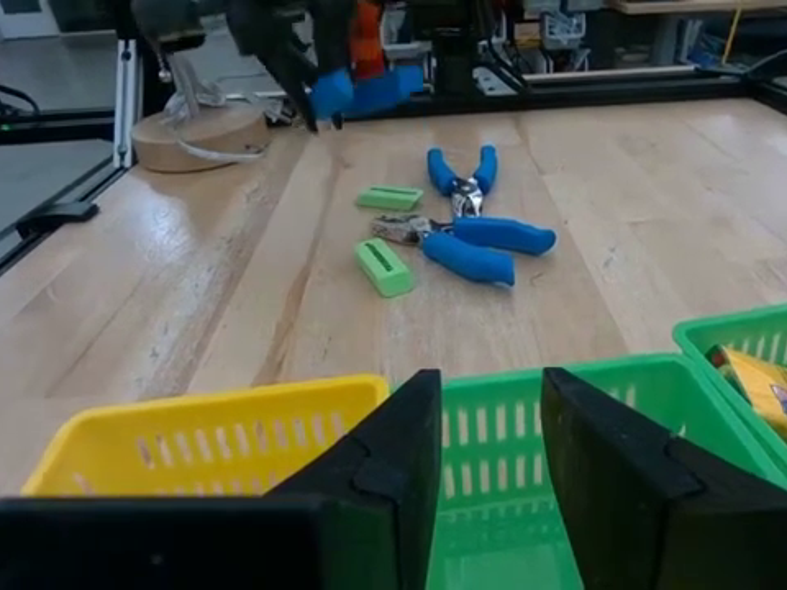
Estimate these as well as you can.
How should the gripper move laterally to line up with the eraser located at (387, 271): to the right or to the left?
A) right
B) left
B
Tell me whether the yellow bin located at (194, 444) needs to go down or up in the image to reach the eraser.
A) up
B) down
A
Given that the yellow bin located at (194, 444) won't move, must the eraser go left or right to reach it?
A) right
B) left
B
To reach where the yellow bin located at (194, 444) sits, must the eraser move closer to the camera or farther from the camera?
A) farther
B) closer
B
